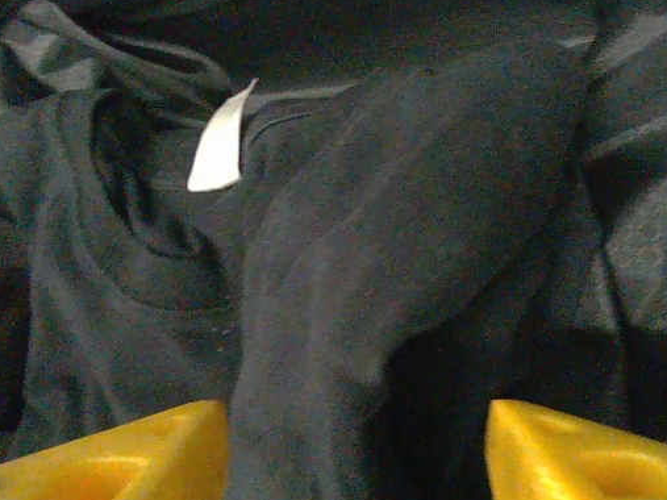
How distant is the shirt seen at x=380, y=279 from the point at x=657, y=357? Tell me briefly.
About 7.4 centimetres.

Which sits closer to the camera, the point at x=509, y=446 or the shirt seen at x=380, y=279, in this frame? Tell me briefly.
The nearer one is the point at x=509, y=446.

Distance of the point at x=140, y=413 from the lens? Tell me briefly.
Roughly 21.5 centimetres.

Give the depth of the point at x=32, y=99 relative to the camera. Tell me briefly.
Roughly 25.5 centimetres.

